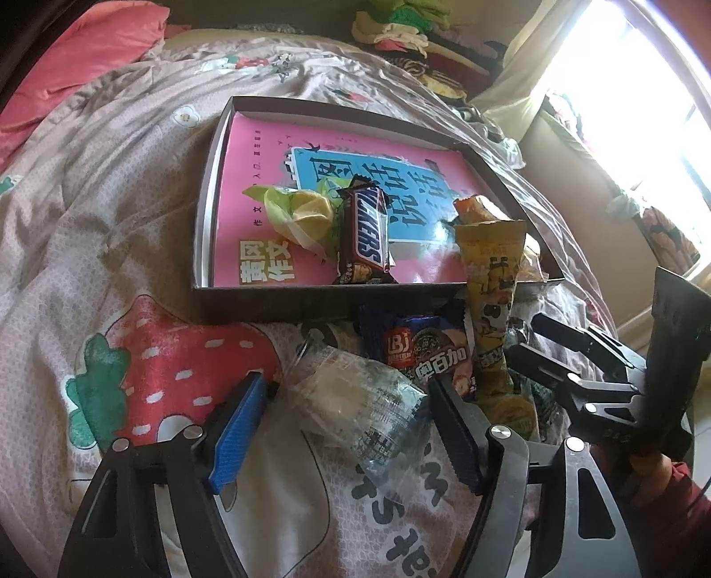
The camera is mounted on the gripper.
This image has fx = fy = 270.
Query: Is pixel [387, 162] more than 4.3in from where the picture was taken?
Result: Yes.
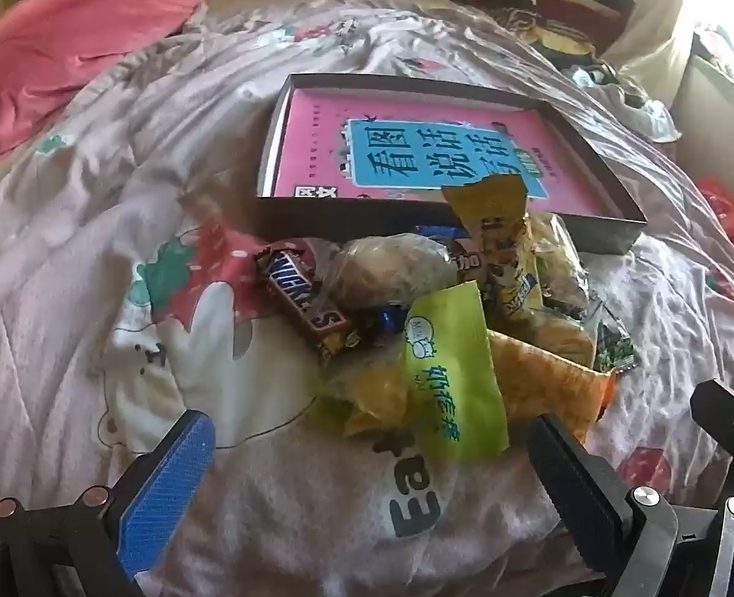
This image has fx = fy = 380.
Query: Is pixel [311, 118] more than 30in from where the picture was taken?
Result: No.
